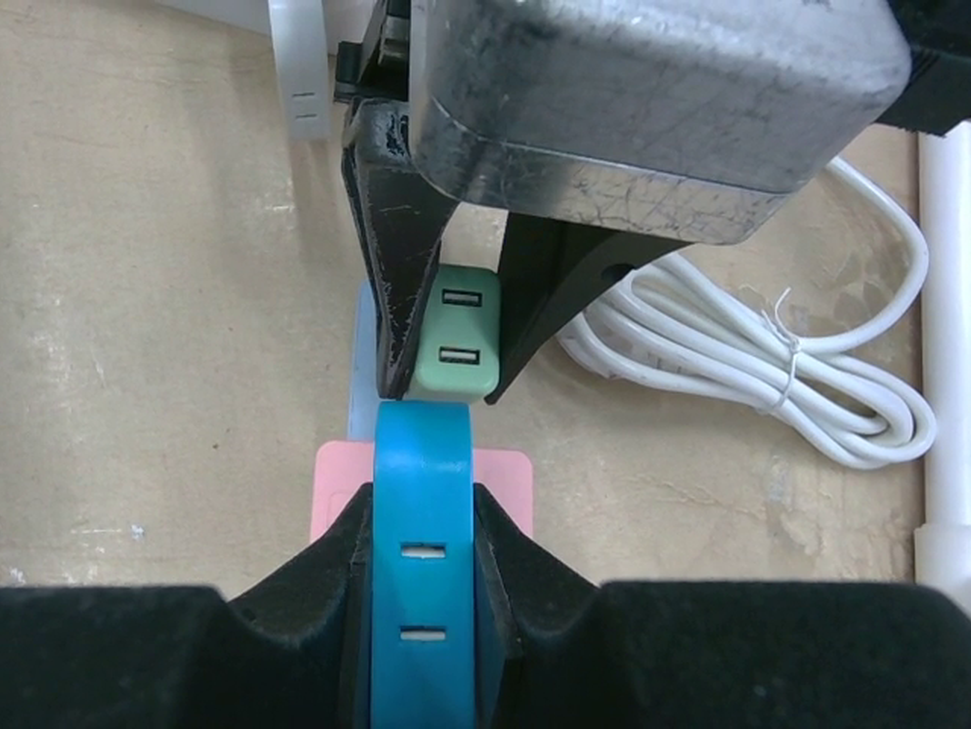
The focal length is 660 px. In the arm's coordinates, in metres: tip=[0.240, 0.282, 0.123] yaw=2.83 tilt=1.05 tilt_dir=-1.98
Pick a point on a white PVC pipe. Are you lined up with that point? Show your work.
White PVC pipe: at (964, 547)
Going straight down, the gripper lands at: (383, 505)
Gap right in the image ≈ 0.228 m
Gap up in the image ≈ -0.018 m
Image right, in the arm's axes = (cos(yaw), sin(yaw)) = (cos(2.83), sin(2.83)) = (-0.952, 0.307)
Image up, in the arm's axes = (-sin(yaw), cos(yaw)) = (-0.307, -0.952)
Move = gap right * image right + gap up * image up = 0.228 * (-0.952, 0.307) + (-0.018) * (-0.307, -0.952) = (-0.212, 0.087) m
Goal = tip + move = (0.240, 0.282) + (-0.212, 0.087) = (0.028, 0.369) m
Distance to move = sqrt((-0.212)^2 + 0.087^2) = 0.229 m
Lined up (within 0.02 m)? 0.229 >= 0.02, so no
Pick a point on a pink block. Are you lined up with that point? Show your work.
Pink block: at (343, 459)
Going straight down, the gripper lands at: (383, 505)
Gap right in the image ≈ -0.018 m
Gap up in the image ≈ 0.010 m
Image right, in the arm's axes = (cos(yaw), sin(yaw)) = (cos(2.83), sin(2.83)) = (-0.952, 0.307)
Image up, in the arm's axes = (-sin(yaw), cos(yaw)) = (-0.307, -0.952)
Move = gap right * image right + gap up * image up = -0.018 * (-0.952, 0.307) + 0.010 * (-0.307, -0.952) = (0.014, -0.015) m
Goal = tip + move = (0.240, 0.282) + (0.014, -0.015) = (0.254, 0.267) m
Distance to move = sqrt(0.014^2 + (-0.015)^2) = 0.021 m
Lined up (within 0.02 m)? 0.021 >= 0.02, so no
